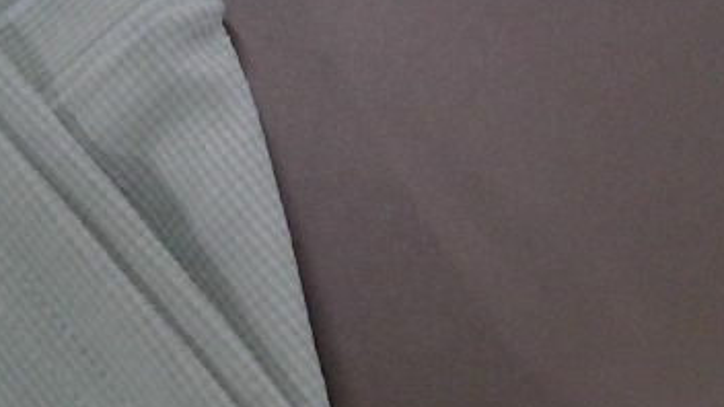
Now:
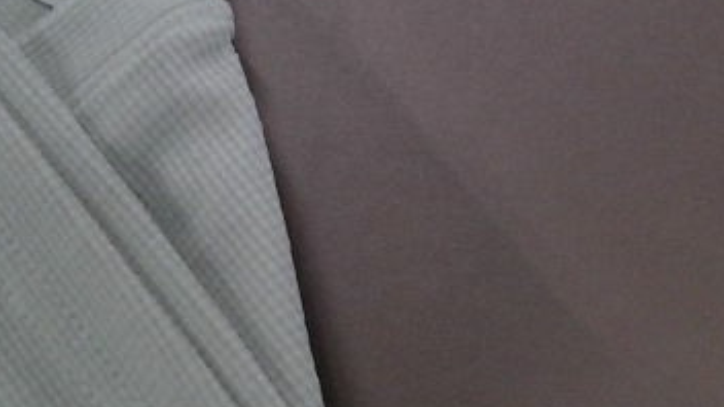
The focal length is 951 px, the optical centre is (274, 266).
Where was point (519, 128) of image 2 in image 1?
[540, 149]
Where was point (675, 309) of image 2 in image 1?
[711, 345]
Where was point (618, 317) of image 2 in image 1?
[649, 354]
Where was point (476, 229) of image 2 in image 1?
[494, 258]
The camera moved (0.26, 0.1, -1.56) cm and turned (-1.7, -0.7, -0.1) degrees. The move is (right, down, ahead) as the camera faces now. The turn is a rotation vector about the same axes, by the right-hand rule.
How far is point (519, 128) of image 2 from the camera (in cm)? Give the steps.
In image 1: (540, 149)
Lens distortion: small
Without the rotation = (540, 149) rotated by (1.7, 0.7, 0.1) degrees = (554, 120)
Parallax in x = 554 - 519 = 35 px
Pixels from centre = 554 - 274 = 280 px
Depth = (focal length * move right - pixels from centre * move ahead) / parallax = (951 * 0.26 - 280 * (-1.56)) / 35 = (247.26 - (-436.8)) / 35 = 684.06 / 35 = 19.5 cm
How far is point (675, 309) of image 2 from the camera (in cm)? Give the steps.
In image 1: (711, 345)
Lens distortion: small
Without the rotation = (711, 345) rotated by (1.7, 0.7, 0.1) degrees = (724, 318)
Parallax in x = 724 - 675 = 49 px
Pixels from centre = 724 - 274 = 450 px
Depth = (focal length * move right - pixels from centre * move ahead) / parallax = (951 * 0.26 - 450 * (-1.56)) / 49 = (247.26 - (-702)) / 49 = 949.26 / 49 = 19.4 cm
